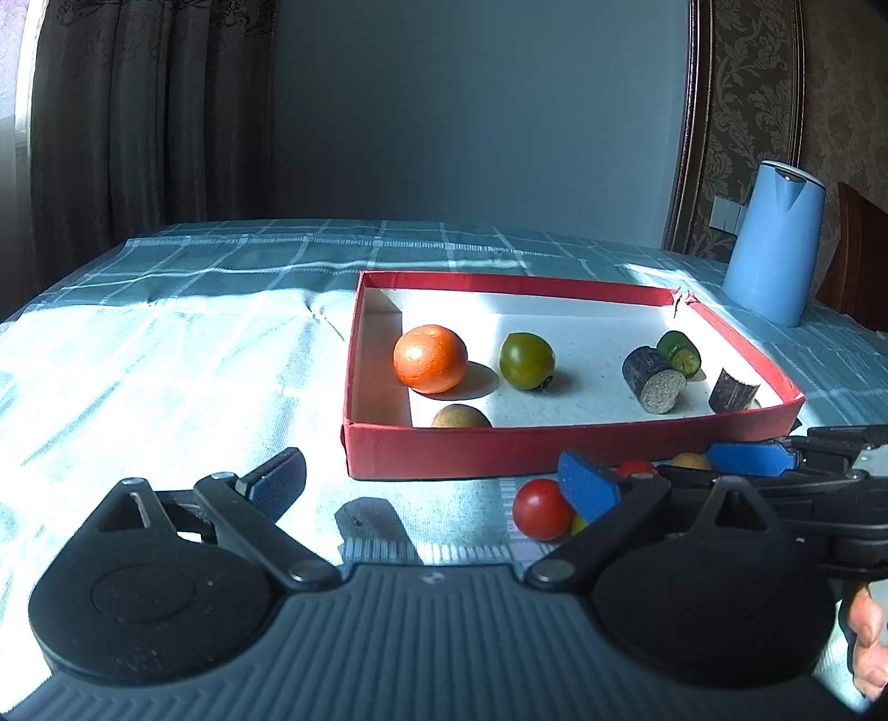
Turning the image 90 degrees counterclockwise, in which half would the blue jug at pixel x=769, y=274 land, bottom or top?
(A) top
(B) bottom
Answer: (A)
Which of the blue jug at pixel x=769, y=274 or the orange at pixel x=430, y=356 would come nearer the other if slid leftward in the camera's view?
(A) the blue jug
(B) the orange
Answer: (A)
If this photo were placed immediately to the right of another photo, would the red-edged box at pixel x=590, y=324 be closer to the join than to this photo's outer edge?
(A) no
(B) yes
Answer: (A)
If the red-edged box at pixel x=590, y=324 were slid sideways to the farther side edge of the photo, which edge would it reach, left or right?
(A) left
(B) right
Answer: (A)
